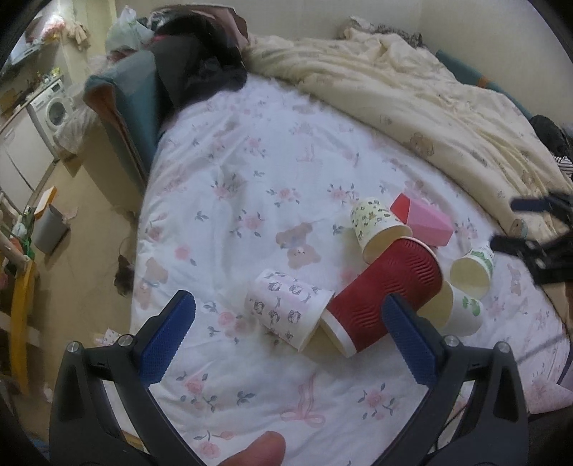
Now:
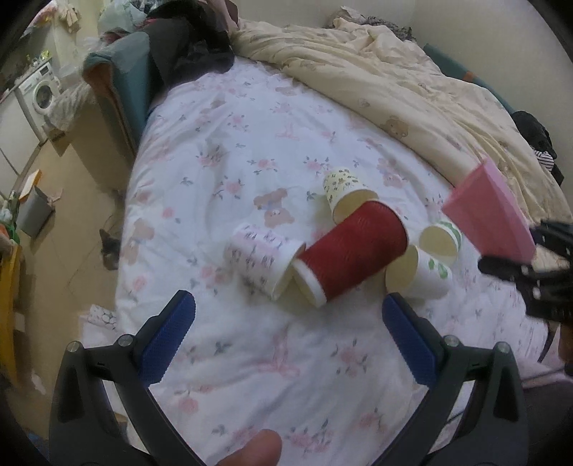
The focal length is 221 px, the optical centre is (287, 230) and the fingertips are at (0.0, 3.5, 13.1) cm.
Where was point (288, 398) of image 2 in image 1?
[312, 444]
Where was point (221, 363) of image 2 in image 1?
[243, 411]
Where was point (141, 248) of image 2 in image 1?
[155, 291]
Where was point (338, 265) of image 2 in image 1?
[369, 312]
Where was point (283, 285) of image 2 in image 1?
[310, 336]
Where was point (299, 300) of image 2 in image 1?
[327, 348]
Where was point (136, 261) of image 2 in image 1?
[149, 305]
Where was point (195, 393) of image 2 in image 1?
[215, 439]
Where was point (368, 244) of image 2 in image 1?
[401, 287]
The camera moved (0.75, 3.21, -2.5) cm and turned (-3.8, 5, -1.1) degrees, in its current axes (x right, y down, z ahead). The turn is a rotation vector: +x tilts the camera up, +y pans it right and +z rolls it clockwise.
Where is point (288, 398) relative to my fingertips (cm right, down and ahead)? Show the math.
Match in image 1: (312, 444)
Lens distortion: too large to triangulate
Depth by eye ≈ 18.7 cm
Right of the camera ≈ 0.0 cm
Down from the camera ≈ 18.1 cm
Offset = (right, down, depth) − fingertips = (0.0, 18.1, 18.7) − (0.0, 3.5, 13.1) = (0.0, 14.6, 5.6) cm
Would the fingertips close on that exact spot? no
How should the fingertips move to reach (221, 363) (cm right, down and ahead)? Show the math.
Match in image 1: (243, 411)
Lens distortion: too large to triangulate
Depth by eye ≈ 20.0 cm
Right of the camera ≈ -7.2 cm
Down from the camera ≈ 14.4 cm
Offset = (right, down, depth) − fingertips = (-7.2, 14.4, 20.0) − (0.0, 3.5, 13.1) = (-7.2, 10.9, 6.9) cm
Would the fingertips close on that exact spot? no
